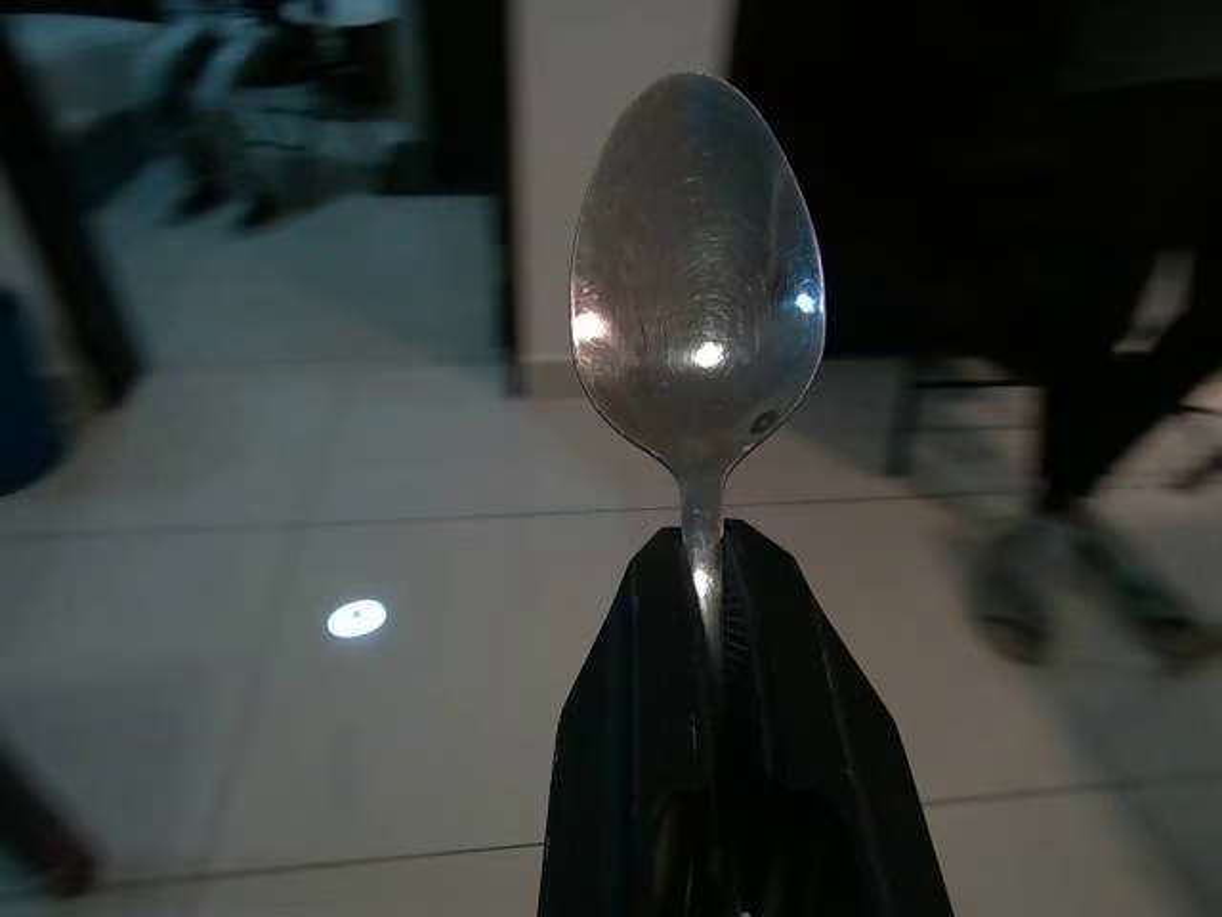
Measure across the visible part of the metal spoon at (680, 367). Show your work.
Real size: about 3.7 cm
Edges: (575, 367), (818, 367)
Size in pixels = 818 - 575 = 243 px
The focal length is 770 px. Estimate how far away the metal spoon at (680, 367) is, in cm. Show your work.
Distance = focal length * real size / size in pixels = 770 * 3.7 / 243 = 11.7 cm
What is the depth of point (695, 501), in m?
0.11
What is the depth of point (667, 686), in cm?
7.1
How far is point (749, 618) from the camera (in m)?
0.08
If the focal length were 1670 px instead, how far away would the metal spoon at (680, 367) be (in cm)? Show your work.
Distance = focal length * real size / size in pixels = 1670 * 3.7 / 243 = 25.4 cm
